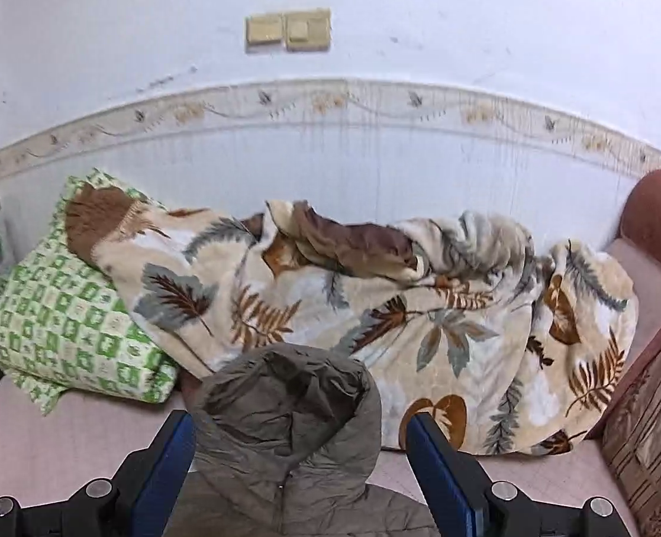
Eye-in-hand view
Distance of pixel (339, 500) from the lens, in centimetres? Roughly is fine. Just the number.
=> 45
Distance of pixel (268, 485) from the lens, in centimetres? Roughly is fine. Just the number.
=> 47
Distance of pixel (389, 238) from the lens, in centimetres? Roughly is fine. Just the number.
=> 63
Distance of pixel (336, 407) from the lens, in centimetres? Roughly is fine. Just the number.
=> 47
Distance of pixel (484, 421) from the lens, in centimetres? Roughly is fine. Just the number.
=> 50
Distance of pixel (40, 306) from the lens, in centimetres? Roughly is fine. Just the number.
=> 54
